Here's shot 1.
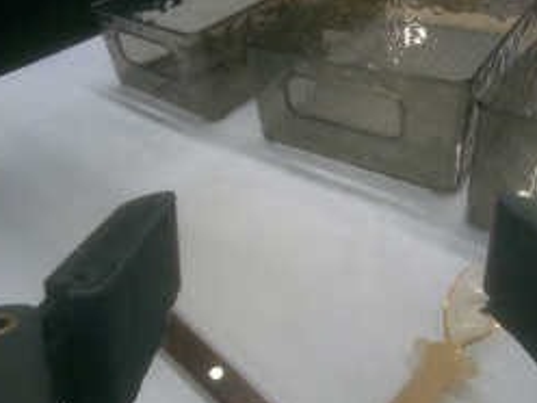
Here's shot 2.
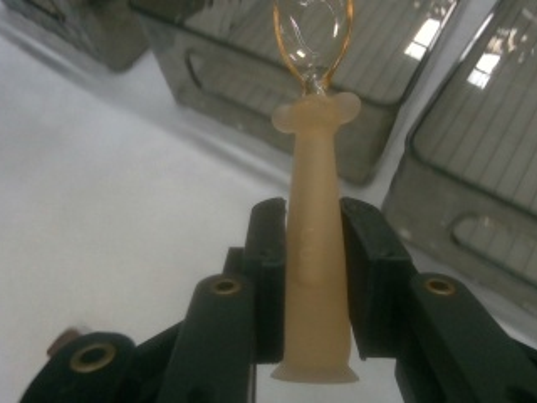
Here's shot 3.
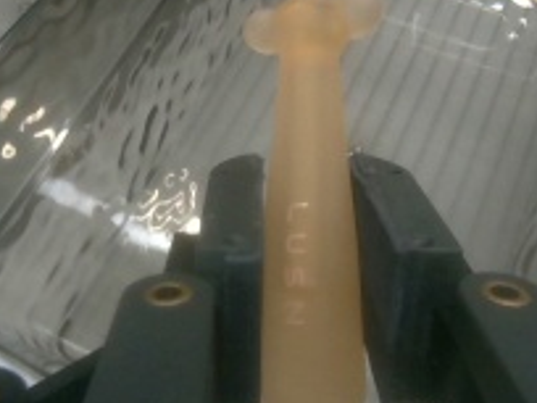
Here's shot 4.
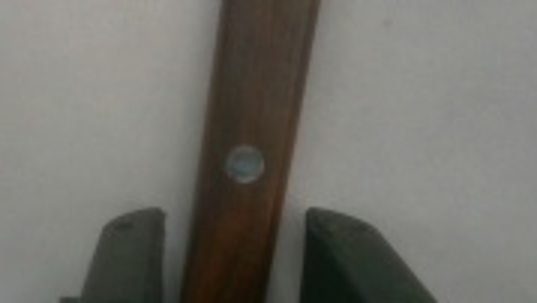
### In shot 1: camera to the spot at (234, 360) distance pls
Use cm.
22.4

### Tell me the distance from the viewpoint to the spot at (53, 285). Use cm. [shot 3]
20.5

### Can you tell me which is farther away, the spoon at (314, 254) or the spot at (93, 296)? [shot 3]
spot at (93, 296)

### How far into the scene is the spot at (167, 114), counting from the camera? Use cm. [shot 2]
25.8

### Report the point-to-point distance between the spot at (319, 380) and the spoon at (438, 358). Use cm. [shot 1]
5.3

